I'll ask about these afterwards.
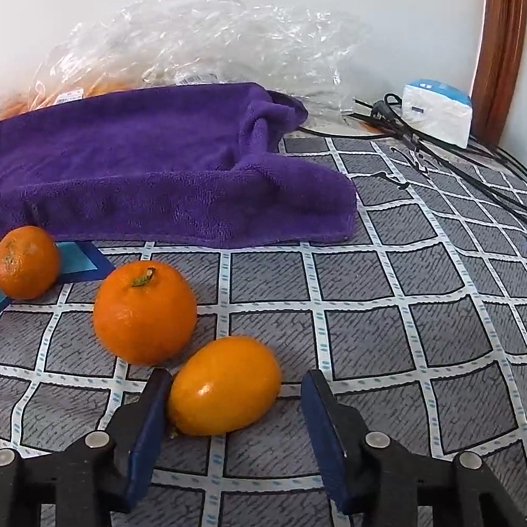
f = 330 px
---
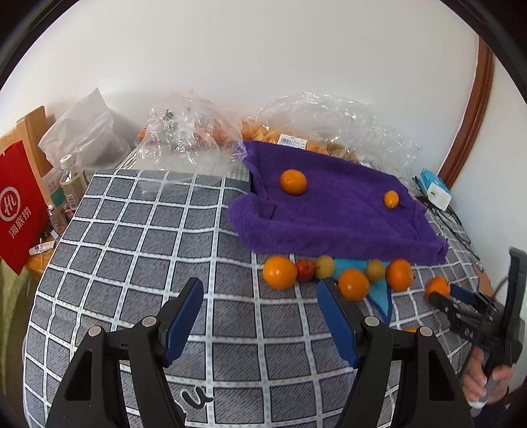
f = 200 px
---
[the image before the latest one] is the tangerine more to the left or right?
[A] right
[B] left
B
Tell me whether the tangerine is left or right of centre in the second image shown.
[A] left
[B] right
B
